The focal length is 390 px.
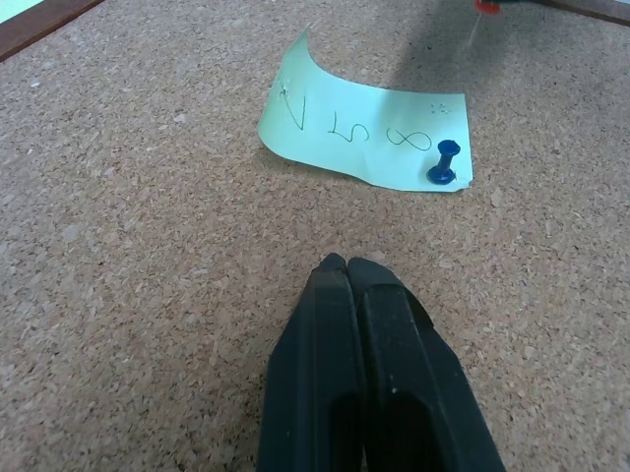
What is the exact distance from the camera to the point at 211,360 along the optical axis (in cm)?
9.3

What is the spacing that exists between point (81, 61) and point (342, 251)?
13.3 cm

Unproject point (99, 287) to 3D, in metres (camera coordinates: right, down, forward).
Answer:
(-0.057, 0.013, 0.102)

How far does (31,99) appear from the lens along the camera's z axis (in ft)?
0.459

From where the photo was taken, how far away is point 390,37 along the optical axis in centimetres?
17.6

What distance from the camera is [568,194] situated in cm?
12.9

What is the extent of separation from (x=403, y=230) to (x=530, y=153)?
2.45 inches

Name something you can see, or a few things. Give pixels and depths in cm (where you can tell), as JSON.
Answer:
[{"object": "blue pushpin", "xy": [442, 167], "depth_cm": 12.4}, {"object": "red pushpin", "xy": [486, 7]}]

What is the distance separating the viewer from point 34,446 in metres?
0.081

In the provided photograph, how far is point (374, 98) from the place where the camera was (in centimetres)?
15.1

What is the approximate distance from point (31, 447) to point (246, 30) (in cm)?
16.7

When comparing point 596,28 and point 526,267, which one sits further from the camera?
point 596,28

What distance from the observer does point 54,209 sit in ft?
0.374

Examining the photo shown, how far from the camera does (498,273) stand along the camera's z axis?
4.37 inches

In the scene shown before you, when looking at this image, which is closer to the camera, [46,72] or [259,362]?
[259,362]

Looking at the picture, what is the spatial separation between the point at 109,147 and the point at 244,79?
0.189 feet

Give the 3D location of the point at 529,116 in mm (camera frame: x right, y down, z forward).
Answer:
(84, -48, 151)

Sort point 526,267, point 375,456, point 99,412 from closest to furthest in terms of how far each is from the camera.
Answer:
point 375,456 → point 99,412 → point 526,267
